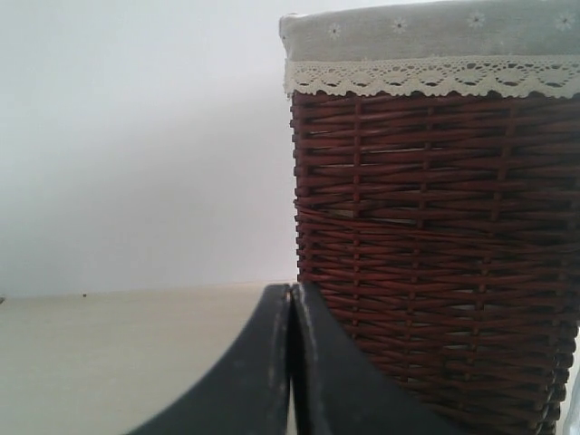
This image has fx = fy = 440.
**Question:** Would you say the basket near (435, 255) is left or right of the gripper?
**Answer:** right

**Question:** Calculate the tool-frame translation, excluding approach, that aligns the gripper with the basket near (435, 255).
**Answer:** right by 77 millimeters and down by 41 millimeters

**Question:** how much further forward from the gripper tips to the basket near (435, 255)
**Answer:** approximately 112 millimeters

